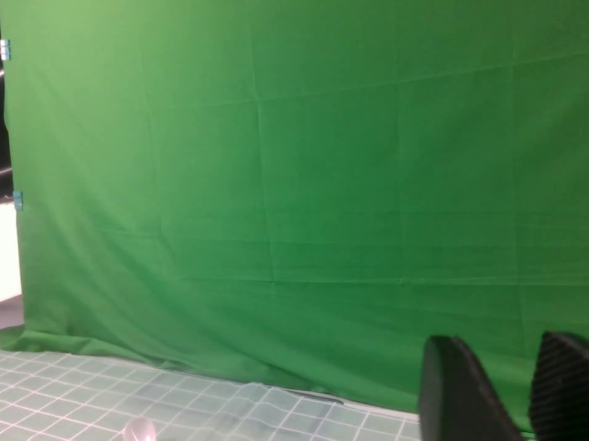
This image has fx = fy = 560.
Question: Tell me the distance between the camera and the backdrop at <323, 184>. (in m) Format: JSON
Answer: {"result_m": 0.714}

Question: For this image, determine the depth of point <378, 225>. (in m) Format: JSON
Answer: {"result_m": 0.691}

Question: What distance is point <384, 346> from the camera at (m)? Format: JSON
Answer: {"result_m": 0.714}

Question: is point <487, 280> further away than 0.3 m from cam
Format: JSON
Answer: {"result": true}

Question: Range to point <348, 407> (m)? Format: JSON
Answer: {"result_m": 0.744}

Question: How far away does point <388, 19> sit from the point where this was shot (m)? Format: JSON
Answer: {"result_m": 0.649}

Question: Can you tell how far point <575, 220> is from the camera (m)? Format: JSON
Answer: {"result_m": 0.601}

